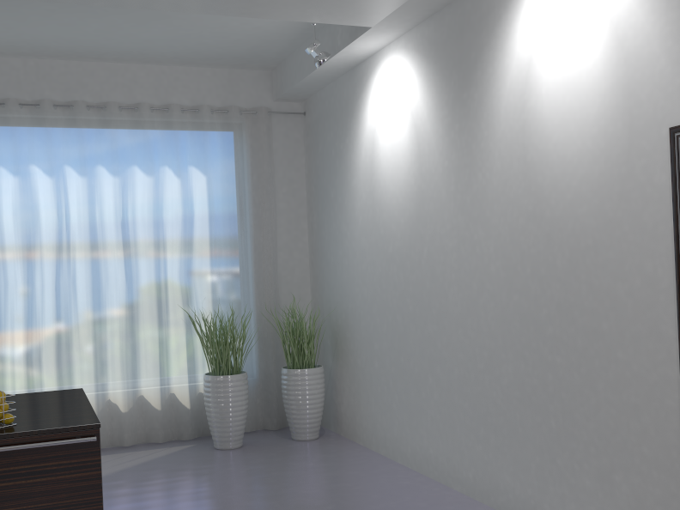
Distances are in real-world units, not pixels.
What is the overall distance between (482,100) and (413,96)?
35.4 inches

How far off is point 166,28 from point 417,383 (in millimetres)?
3406

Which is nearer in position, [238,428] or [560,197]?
[560,197]

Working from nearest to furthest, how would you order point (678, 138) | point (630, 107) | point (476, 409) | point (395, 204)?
point (678, 138) < point (630, 107) < point (476, 409) < point (395, 204)

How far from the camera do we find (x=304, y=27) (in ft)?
20.4

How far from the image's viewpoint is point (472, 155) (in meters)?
4.80

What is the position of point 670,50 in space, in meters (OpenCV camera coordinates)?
(1.42, -0.88, 3.36)

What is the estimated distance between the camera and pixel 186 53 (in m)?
6.77

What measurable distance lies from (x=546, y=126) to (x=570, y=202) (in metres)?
0.45

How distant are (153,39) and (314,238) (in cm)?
236

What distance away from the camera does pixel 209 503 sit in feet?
16.4

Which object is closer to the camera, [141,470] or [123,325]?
[141,470]

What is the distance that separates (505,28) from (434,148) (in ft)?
3.34

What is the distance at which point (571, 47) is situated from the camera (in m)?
3.94

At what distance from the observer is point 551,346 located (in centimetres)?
415

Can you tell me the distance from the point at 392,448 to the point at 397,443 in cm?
11

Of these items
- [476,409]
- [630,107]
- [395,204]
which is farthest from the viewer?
[395,204]

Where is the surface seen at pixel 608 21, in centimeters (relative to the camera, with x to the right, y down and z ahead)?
(127, -111, 370)

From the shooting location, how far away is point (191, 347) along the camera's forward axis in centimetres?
700

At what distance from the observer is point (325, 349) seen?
724 centimetres

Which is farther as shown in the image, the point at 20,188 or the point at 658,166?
the point at 20,188

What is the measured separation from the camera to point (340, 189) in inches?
267

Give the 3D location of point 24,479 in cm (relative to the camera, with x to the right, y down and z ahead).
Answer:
(-140, 100, 331)
